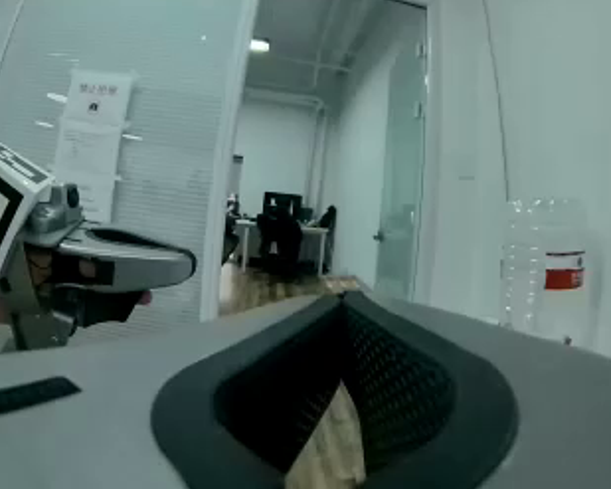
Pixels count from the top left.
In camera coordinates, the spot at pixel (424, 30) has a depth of 1189 mm.
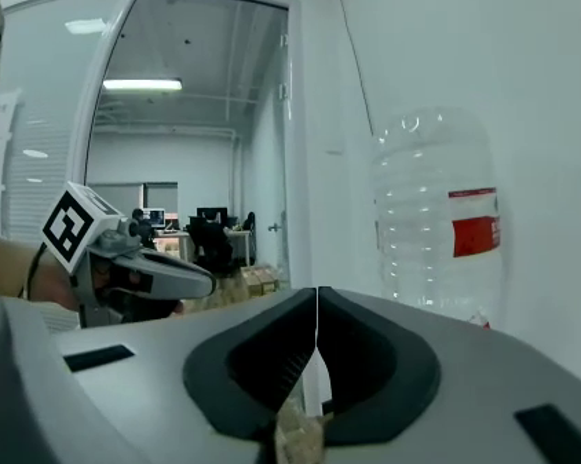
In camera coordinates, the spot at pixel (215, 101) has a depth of 3385 mm.
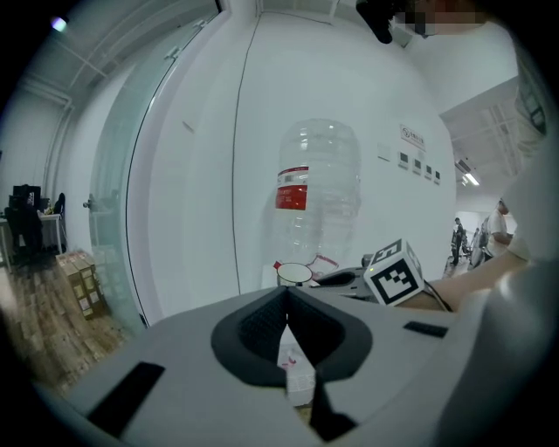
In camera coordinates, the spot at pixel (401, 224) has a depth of 603 mm.
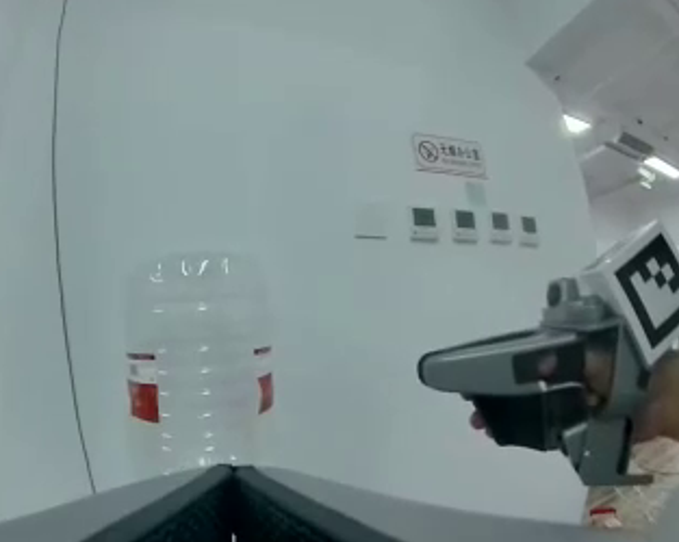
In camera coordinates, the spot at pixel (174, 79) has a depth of 754 mm.
